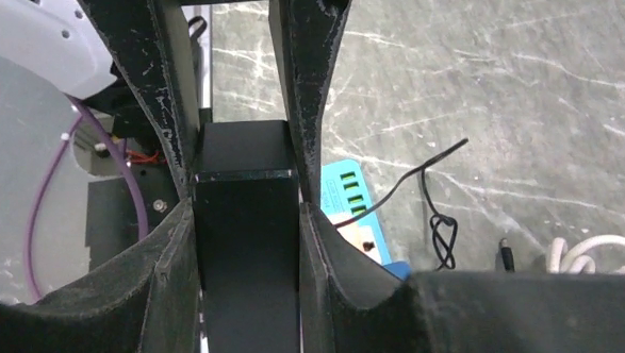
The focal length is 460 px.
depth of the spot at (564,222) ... 41.5 centimeters.
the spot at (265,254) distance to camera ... 13.4 centimeters.
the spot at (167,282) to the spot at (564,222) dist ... 40.5 centimeters.
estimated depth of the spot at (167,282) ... 9.3 centimeters.
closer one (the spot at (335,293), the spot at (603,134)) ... The spot at (335,293).
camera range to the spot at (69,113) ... 47.7 centimeters.
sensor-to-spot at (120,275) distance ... 8.4 centimeters.
